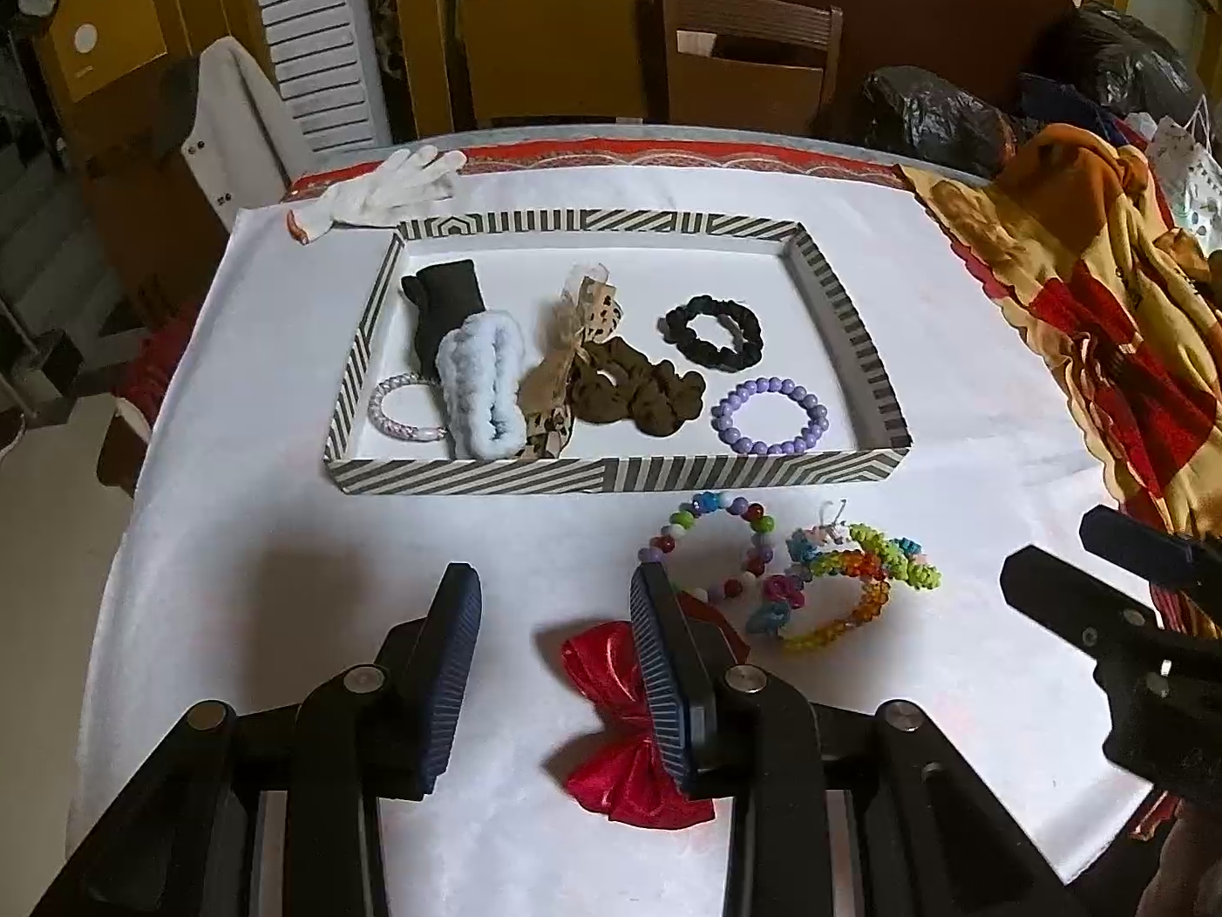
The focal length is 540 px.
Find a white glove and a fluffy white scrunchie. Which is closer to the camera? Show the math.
White glove: at (375, 199), depth ~ 46.7 cm
Fluffy white scrunchie: at (477, 356), depth ~ 27.2 cm
Comparison: 27.2 < 46.7
Closer to the camera: fluffy white scrunchie
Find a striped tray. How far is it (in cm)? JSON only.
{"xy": [879, 424], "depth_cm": 29.3}
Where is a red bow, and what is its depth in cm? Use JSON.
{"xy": [622, 782], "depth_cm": 19.0}
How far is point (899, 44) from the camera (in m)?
0.683
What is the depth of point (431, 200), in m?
0.472
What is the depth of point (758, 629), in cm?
24.2
